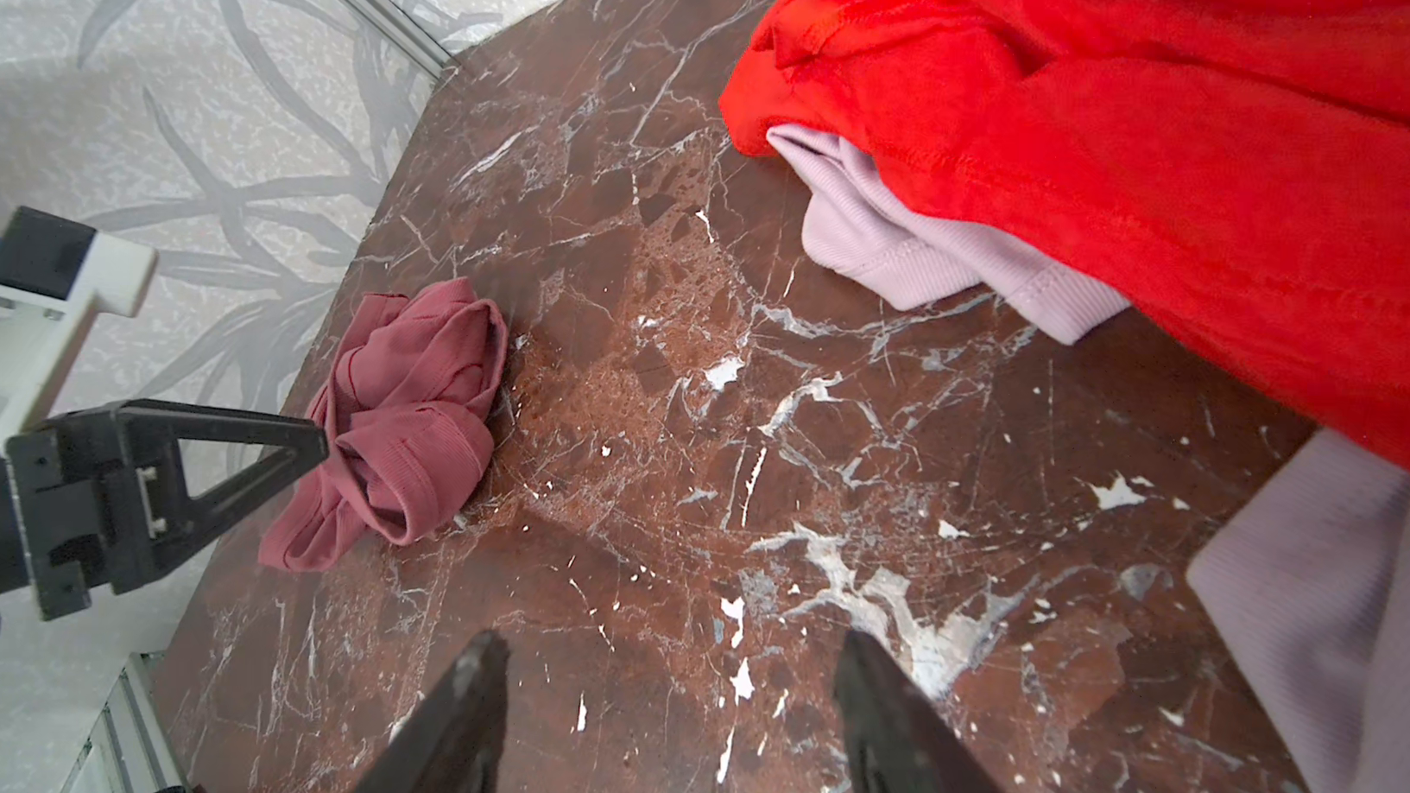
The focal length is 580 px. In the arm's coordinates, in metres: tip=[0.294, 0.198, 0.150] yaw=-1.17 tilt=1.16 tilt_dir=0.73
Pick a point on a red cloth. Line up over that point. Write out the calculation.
Red cloth: at (1166, 54)
Spot straight below the gripper: (919, 692)
Offset right in the image ~ 0.109 m
Offset up in the image ~ 0.109 m
Image right, in the arm's axes = (cos(yaw), sin(yaw)) = (cos(-1.17), sin(-1.17)) = (0.390, -0.921)
Image up, in the arm's axes = (-sin(yaw), cos(yaw)) = (0.921, 0.390)
Move = offset right * image right + offset up * image up = 0.109 * (0.390, -0.921) + 0.109 * (0.921, 0.390) = (0.143, -0.058) m
Goal = tip + move = (0.294, 0.198) + (0.143, -0.058) = (0.437, 0.140) m
Length of the move = sqrt(0.143**2 + (-0.058)**2) = 0.154 m
Lined up before moving (within 0.02 m)? 0.154 >= 0.02, so no
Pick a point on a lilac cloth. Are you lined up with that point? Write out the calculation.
Lilac cloth: at (913, 256)
Spot straight below the gripper: (919, 692)
Offset right in the image ~ 0.038 m
Offset up in the image ~ 0.135 m
Image right, in the arm's axes = (cos(yaw), sin(yaw)) = (cos(-1.17), sin(-1.17)) = (0.390, -0.921)
Image up, in the arm's axes = (-sin(yaw), cos(yaw)) = (0.921, 0.390)
Move = offset right * image right + offset up * image up = 0.038 * (0.390, -0.921) + 0.135 * (0.921, 0.390) = (0.139, 0.018) m
Goal = tip + move = (0.294, 0.198) + (0.139, 0.018) = (0.433, 0.216) m
Length of the move = sqrt(0.139**2 + 0.018**2) = 0.140 m
Lined up (within 0.02 m)? 0.140 >= 0.02, so no
